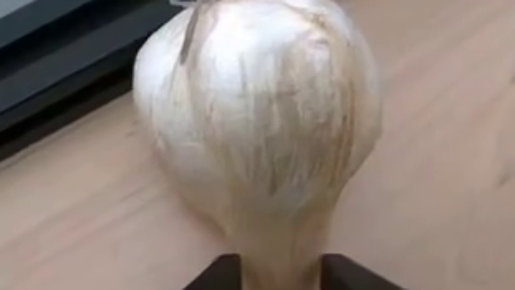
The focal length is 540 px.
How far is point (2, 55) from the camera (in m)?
0.11
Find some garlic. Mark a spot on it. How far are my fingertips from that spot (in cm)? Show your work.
Where the fingertips would meet: pixel (281, 288), depth ~ 11.0 cm
Garlic: pixel (260, 123), depth ~ 8.1 cm
Ahead = object depth - fingertip depth = 8.1 - 11.0 = -2.9 cm
Right of the fingertips ~ -0.6 cm
Down from the fingertips ~ -3.0 cm
Straight-line distance = sqrt(ahead**2 + right**2 + down**2) = sqrt((-2.9)**2 + (-0.6)**2 + (-3.0)**2) = 4.2 cm
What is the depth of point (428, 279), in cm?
11.7
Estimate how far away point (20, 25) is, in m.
0.11
